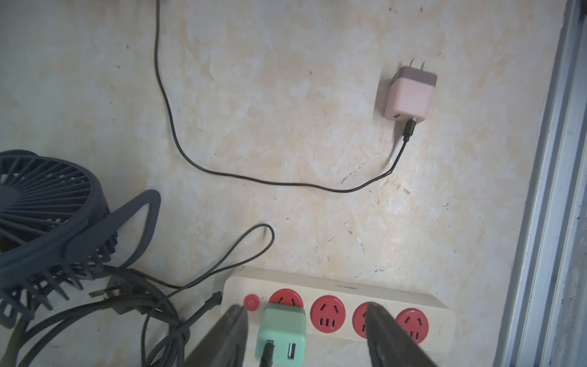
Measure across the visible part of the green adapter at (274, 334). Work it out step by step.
Physical span ≈ 3.9 cm
Opposite edges: (258, 332), (306, 339)
Span in the image = √((306 - 258)² + (339 - 332)²) = 49 px
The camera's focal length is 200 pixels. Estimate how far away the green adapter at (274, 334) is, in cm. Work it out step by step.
Depth = focal length · physical span / span in the image = 200 · 3.9 / 49 = 15.9 cm
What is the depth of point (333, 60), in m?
0.23
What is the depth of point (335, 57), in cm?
23.2
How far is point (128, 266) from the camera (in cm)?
22.8
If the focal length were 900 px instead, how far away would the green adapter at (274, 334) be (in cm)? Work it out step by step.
Depth = focal length · physical span / span in the image = 900 · 3.9 / 49 = 71.6 cm
